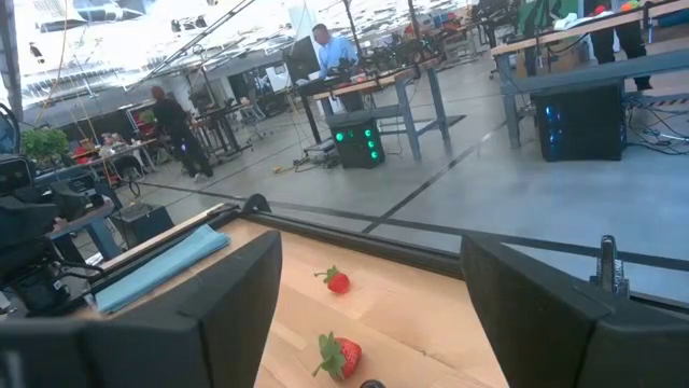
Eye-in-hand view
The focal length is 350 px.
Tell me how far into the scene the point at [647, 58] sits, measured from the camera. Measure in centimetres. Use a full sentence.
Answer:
Seen from the camera, the point at [647, 58] lies at a depth of 234.3 centimetres.
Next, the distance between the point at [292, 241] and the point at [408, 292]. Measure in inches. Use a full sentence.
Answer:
Measured point to point, the point at [292, 241] and the point at [408, 292] are 10.8 inches apart.
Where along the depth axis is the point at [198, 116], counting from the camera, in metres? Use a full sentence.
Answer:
From the viewpoint of this photo, the point at [198, 116] is 4.486 metres away.
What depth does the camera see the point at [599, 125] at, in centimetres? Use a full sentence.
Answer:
Looking through the camera, the point at [599, 125] is about 249.1 centimetres away.
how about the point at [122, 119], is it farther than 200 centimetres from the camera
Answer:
Yes
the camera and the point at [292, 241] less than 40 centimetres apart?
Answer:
No
